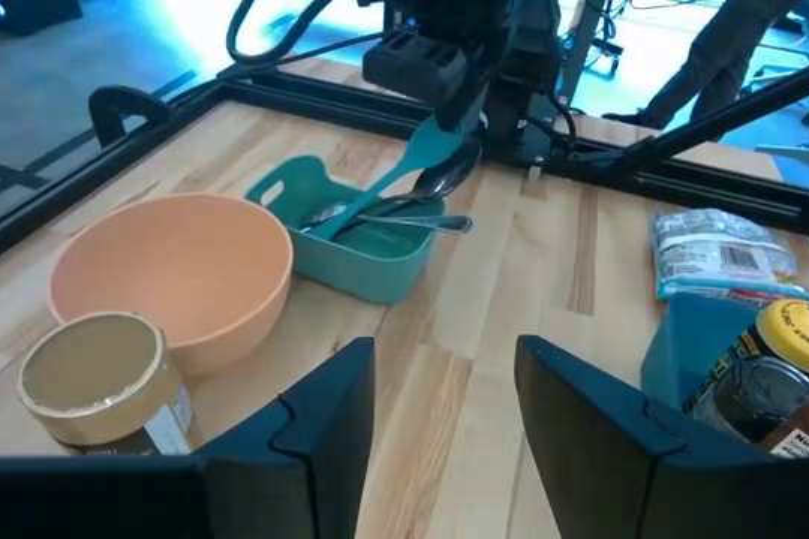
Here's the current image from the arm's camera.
(1) Which direction and how far sideways to align the fingertips with the yellow-lidded jar at (799,333) in metres?
Solution: 0.203m to the right
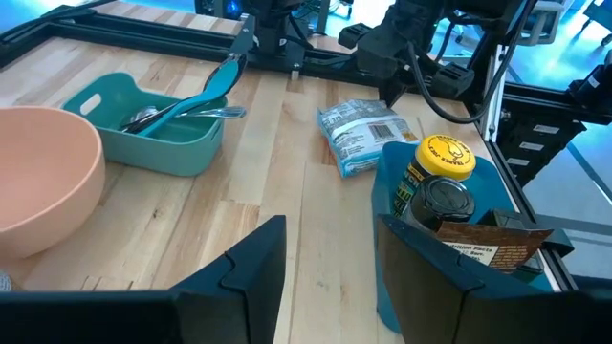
(2) Which direction and how far sideways to align the fingertips with the jar in metres?
Solution: 0.099m to the right
